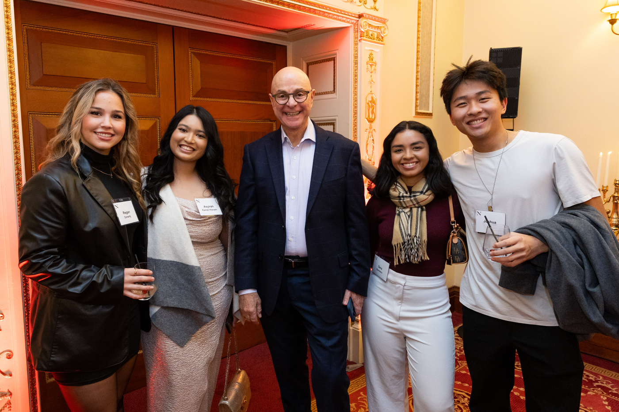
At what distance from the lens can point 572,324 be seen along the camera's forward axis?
148 cm

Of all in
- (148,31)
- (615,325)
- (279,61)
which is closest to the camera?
(615,325)

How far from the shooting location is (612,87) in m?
3.08

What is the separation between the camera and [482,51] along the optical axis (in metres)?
3.80

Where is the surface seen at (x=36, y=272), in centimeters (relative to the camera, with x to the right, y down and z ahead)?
(-94, 23, 141)

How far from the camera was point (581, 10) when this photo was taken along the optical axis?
3.18 metres

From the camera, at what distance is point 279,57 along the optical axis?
10.8ft

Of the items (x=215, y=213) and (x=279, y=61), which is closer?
(x=215, y=213)

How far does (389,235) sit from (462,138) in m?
2.61

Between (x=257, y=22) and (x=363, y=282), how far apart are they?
2016 mm

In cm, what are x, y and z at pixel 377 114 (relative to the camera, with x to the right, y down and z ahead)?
(53, -71, 321)

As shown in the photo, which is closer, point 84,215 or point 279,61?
point 84,215

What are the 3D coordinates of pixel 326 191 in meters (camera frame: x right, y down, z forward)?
(0.07, -0.07, 1.83)

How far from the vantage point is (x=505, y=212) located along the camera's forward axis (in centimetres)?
164

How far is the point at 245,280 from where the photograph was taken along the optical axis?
1880mm

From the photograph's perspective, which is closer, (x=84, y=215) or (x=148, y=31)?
(x=84, y=215)

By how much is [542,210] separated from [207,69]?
7.62 feet

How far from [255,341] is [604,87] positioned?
337 centimetres

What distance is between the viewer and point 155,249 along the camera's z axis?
5.65 feet

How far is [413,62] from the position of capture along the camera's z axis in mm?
3549

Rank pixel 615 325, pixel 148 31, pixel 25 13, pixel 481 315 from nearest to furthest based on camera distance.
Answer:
pixel 615 325, pixel 481 315, pixel 25 13, pixel 148 31

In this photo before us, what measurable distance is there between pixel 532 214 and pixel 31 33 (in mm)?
2630

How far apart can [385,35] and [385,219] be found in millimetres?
1926
